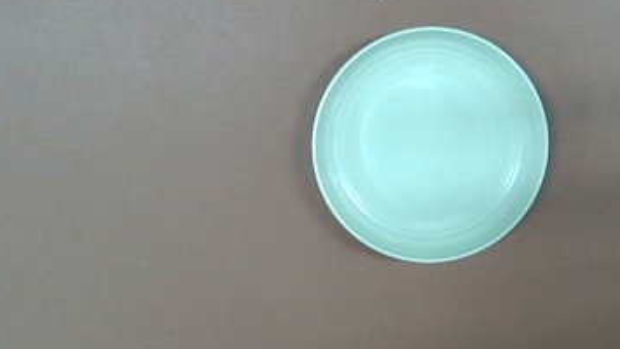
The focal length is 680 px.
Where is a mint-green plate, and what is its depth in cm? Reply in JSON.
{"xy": [430, 136], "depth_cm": 55.3}
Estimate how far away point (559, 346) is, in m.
0.58
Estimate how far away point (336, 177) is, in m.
0.55
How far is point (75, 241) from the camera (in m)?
0.56
